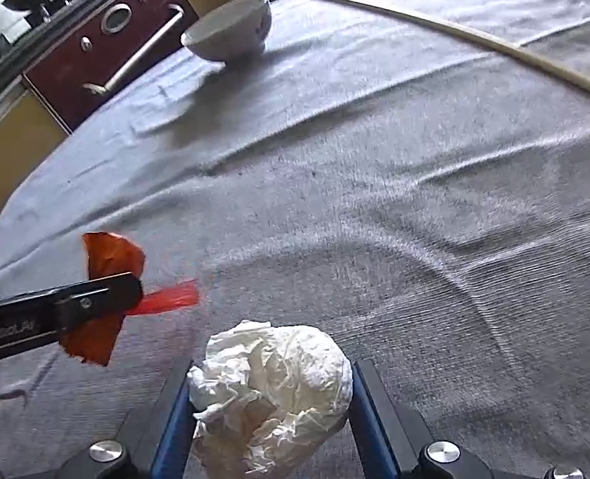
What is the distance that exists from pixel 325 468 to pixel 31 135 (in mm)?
767

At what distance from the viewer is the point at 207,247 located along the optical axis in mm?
279

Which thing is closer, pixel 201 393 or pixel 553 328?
pixel 201 393

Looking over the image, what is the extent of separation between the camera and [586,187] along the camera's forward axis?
186mm

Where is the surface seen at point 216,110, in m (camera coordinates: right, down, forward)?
(-0.077, -0.129, 0.414)

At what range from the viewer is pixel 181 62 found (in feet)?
1.95

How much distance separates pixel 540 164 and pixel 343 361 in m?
0.17

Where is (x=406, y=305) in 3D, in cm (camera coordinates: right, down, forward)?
(5.1, 3.0, 19.3)

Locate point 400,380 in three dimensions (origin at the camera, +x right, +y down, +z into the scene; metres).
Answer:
(0.045, 0.058, 0.170)

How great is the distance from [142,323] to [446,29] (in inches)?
13.65

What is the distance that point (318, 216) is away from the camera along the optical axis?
254 mm

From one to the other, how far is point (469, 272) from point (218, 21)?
452 millimetres

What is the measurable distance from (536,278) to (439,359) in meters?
0.06

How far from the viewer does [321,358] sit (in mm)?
114

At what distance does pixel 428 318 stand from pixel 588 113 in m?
0.17

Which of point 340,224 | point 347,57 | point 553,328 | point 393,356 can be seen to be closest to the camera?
point 553,328

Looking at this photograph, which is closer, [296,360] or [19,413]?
[296,360]

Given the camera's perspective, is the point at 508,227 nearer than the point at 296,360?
No

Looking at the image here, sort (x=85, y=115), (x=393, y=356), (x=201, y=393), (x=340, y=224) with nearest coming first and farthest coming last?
(x=201, y=393) → (x=393, y=356) → (x=340, y=224) → (x=85, y=115)

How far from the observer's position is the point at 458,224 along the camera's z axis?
0.685ft

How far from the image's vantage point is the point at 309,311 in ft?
0.70

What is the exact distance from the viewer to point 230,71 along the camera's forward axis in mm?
474

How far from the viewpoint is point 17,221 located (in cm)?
48.9
